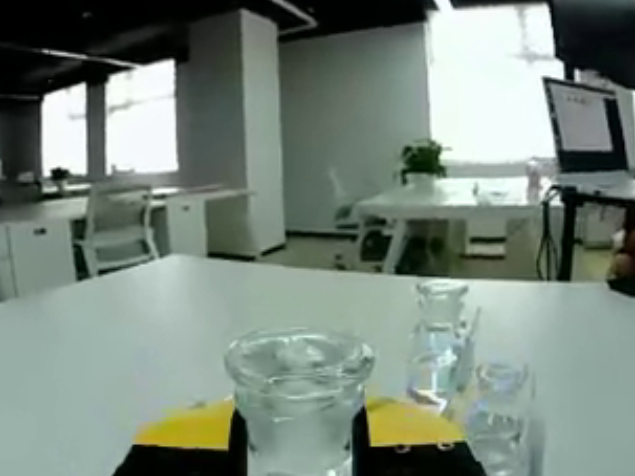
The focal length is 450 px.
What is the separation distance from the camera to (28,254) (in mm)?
1922

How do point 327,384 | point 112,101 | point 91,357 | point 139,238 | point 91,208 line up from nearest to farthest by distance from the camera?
point 327,384
point 91,357
point 91,208
point 139,238
point 112,101

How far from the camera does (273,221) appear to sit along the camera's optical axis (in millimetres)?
4777

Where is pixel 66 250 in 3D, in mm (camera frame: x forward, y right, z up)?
(2145, -1365, -100)

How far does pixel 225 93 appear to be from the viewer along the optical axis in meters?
4.272

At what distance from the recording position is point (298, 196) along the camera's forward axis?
5622 mm

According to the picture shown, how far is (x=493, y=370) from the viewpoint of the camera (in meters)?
0.300

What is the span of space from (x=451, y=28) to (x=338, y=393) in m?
5.278

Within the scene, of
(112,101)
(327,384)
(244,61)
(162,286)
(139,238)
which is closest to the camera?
(327,384)

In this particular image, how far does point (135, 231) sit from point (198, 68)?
255.0cm

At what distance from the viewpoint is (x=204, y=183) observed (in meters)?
4.562

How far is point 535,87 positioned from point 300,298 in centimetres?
460.9

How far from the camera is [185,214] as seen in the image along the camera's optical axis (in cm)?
303.1

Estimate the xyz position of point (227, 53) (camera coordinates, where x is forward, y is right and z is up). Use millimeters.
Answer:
(4195, -921, 1878)

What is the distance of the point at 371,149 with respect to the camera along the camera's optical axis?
5166mm

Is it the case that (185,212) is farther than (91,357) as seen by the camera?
Yes

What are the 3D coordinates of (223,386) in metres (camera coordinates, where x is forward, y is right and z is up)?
(0.478, -0.105, -0.171)

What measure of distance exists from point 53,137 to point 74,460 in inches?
259.71

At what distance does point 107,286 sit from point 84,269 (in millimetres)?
1780

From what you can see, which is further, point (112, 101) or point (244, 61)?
point (112, 101)

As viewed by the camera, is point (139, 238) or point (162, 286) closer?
point (162, 286)

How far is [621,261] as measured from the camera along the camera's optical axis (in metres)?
1.469

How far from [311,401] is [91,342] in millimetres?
594
